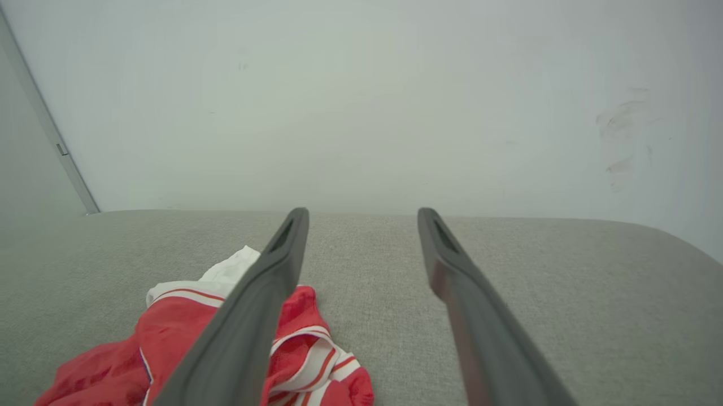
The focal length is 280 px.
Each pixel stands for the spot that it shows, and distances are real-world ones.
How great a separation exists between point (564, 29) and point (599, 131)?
198mm

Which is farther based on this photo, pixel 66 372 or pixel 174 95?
pixel 174 95

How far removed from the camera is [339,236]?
38.4cm

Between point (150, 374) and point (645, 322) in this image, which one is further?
point (645, 322)

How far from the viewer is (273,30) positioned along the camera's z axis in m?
0.542

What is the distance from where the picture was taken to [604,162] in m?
0.522

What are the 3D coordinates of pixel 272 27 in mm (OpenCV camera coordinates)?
(-174, -344, 540)

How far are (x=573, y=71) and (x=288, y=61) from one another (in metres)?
0.535

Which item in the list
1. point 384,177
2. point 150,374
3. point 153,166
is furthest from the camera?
point 153,166

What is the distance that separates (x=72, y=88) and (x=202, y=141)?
404mm

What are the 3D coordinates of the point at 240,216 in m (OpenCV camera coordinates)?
(-0.213, 0.029, 0.490)

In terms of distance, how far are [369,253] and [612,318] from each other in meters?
0.242

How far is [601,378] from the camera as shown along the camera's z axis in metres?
0.191

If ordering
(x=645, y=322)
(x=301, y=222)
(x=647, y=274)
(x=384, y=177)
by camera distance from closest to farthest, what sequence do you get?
(x=301, y=222), (x=645, y=322), (x=647, y=274), (x=384, y=177)

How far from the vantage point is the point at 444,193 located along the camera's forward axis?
2.014ft

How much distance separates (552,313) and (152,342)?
31.9 centimetres

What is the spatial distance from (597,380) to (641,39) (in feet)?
1.835

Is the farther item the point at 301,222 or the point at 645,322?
the point at 645,322

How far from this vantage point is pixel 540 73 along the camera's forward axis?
0.483 m

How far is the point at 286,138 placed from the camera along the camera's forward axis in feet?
2.076

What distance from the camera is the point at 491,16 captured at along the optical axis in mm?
463

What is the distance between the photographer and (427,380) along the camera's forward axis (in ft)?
0.653

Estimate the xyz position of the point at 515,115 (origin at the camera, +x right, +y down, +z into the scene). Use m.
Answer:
(0.298, -0.163, 0.520)
